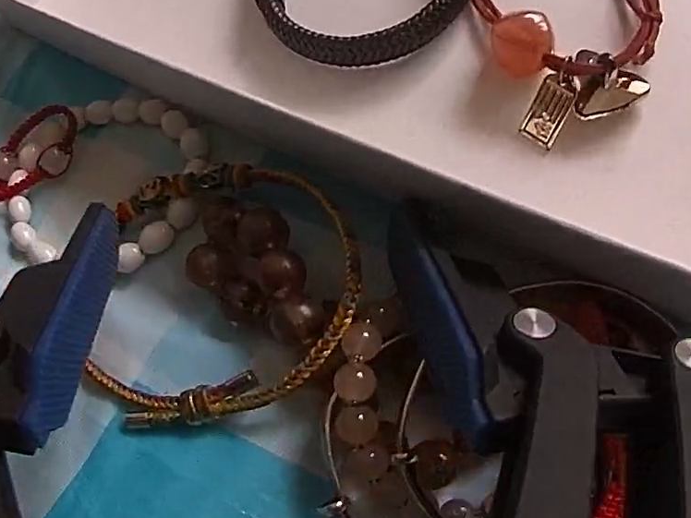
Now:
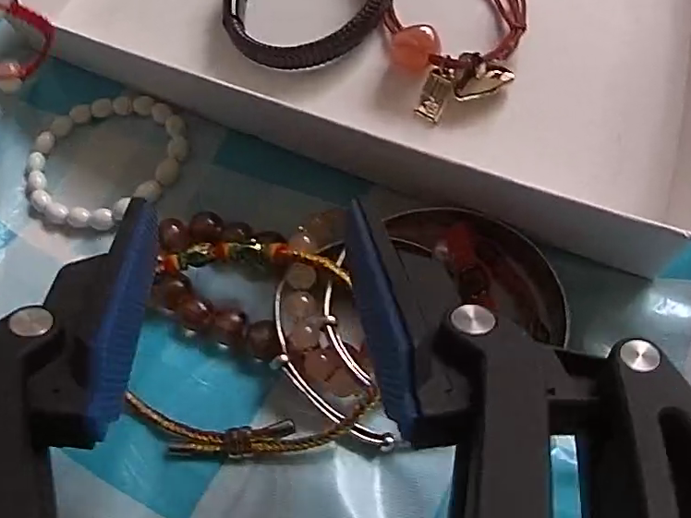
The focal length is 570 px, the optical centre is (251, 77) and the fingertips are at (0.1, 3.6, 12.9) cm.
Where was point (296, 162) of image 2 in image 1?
[359, 200]
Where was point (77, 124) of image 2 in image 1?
[68, 132]
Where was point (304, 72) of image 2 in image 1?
[368, 71]
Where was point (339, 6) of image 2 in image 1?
out of view
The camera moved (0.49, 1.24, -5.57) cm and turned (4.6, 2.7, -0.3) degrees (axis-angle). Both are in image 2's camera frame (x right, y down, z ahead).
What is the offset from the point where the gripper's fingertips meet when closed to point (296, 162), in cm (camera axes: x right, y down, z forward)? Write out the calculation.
In image 1: (359, 200)
Lens distortion: small
Without the rotation = (359, 200) rotated by (-4.6, -2.7, 0.3) degrees = (333, 248)
Disparity in y = 248 - 162 = 86 px
Pixels from centre = 248 - 77 = 171 px
Depth = (focal length * move down - pixels from centre * move ahead) / disparity = (570 * 1.24 - 171 * (-5.57)) / 86 = (706.8 - (-952.47)) / 86 = 1659.27 / 86 = 19.3 cm
Right of the camera = (x - centre x) * depth / focal length = (296 - 251) * 19.3 / 570 = 1.5 cm
Down from the camera = (y - centre y) * depth / focal length = (162 - 77) * 19.3 / 570 = 2.9 cm
Offset = (right, down, depth) - fingertips = (1.5, 2.9, 19.3) - (0.1, 3.6, 12.9) = (1.4, -0.7, 6.4) cm
Between the fingers? no
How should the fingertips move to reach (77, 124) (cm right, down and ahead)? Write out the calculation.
In image 1: (68, 132)
Lens distortion: small
Without the rotation = (68, 132) rotated by (-4.6, -2.7, 0.3) degrees = (35, 179)
Disparity in y = 179 - 124 = 55 px
Pixels from centre = 179 - 77 = 102 px
Depth = (focal length * move down - pixels from centre * move ahead) / disparity = (570 * 1.24 - 102 * (-5.57)) / 55 = (706.8 - (-568.14)) / 55 = 1274.94 / 55 = 23.2 cm
Right of the camera: about -7.4 cm
Down from the camera: about 2.0 cm
Offset = (right, down, depth) - fingertips = (-7.4, 2.0, 23.2) - (0.1, 3.6, 12.9) = (-7.5, -1.6, 10.3) cm
Between the fingers? no
